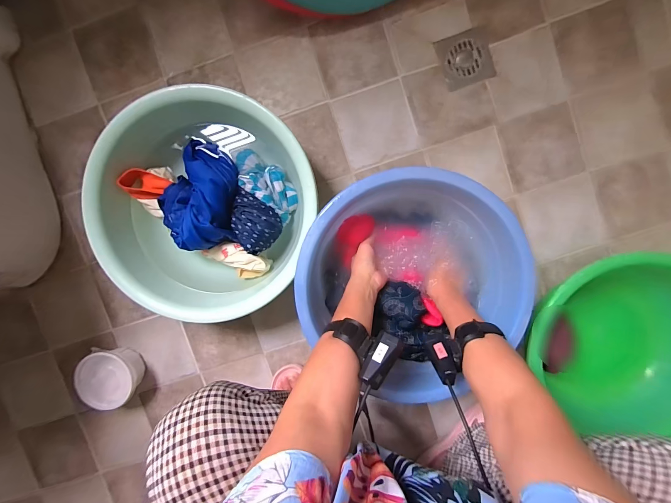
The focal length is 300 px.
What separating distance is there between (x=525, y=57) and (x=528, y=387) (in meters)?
0.610

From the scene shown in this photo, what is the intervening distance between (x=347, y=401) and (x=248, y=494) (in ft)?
0.447

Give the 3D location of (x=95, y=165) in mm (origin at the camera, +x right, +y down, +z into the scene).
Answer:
(-392, -140, 482)

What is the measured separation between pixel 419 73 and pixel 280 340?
24.26 inches

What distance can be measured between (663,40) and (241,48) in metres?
0.824

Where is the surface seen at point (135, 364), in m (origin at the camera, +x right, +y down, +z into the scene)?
(-0.419, 0.236, 0.620)

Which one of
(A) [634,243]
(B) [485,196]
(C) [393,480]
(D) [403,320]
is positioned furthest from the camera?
(A) [634,243]

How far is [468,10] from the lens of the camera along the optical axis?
22.99 inches

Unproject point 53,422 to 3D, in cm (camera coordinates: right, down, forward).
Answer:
(-63.6, 38.7, 66.8)

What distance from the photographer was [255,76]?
59.5 centimetres

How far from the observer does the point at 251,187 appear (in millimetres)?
547

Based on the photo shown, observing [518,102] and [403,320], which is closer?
[403,320]

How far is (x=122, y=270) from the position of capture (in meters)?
0.515

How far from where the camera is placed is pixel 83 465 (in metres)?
0.684

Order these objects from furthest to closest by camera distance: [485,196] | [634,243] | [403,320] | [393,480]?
[634,243] → [403,320] → [485,196] → [393,480]

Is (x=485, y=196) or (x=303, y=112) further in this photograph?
(x=303, y=112)

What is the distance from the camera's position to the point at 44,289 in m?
0.636

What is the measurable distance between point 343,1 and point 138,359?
0.836 meters

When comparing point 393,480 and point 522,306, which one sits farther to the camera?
point 522,306

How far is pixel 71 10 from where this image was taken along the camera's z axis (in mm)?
575

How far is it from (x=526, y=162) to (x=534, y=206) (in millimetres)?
90

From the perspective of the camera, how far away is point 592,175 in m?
0.598

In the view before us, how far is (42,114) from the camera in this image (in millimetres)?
601
